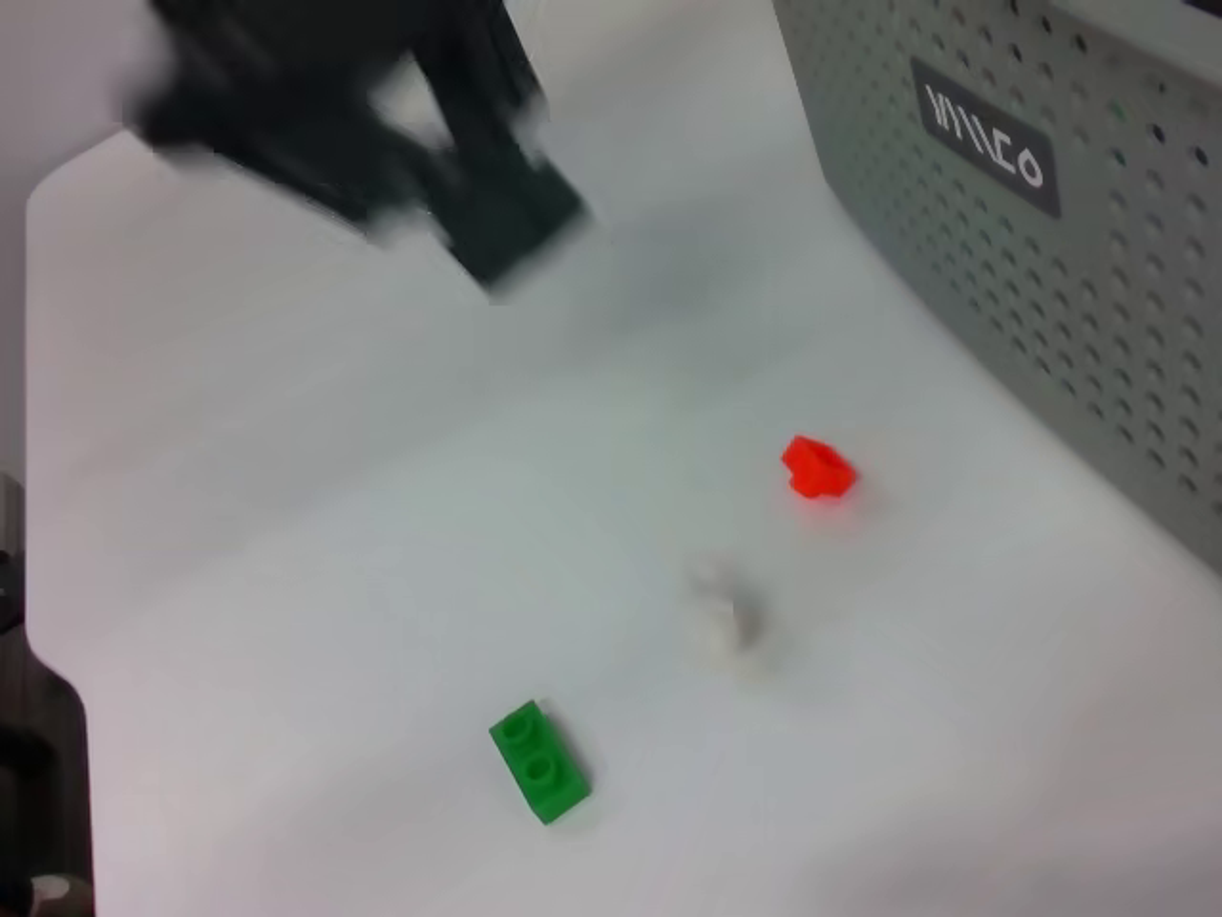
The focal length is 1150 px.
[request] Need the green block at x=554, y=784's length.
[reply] 3.2 centimeters
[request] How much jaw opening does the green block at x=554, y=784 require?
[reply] 1.6 centimeters
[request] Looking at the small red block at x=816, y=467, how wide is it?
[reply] 2.1 centimeters
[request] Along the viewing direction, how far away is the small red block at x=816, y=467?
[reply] 34.4 centimeters
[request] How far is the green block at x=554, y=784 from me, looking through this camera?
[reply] 31.5 centimeters
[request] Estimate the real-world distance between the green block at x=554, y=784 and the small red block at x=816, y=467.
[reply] 11.9 centimeters
